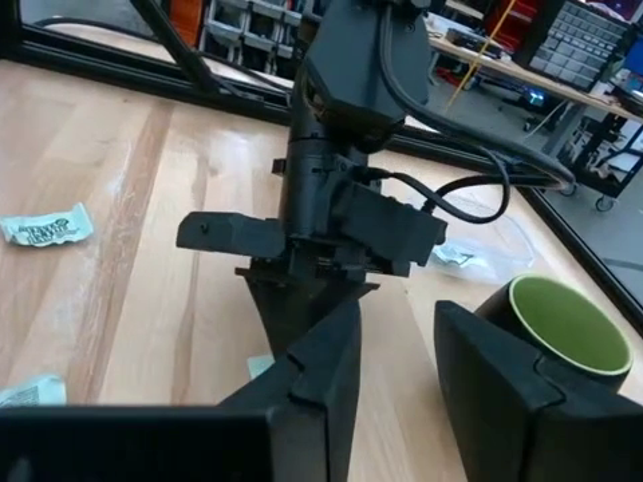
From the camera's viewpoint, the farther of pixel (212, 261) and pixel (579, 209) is pixel (579, 209).
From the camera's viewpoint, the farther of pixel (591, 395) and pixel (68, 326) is pixel (68, 326).
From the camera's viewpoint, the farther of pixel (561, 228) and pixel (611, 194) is pixel (611, 194).
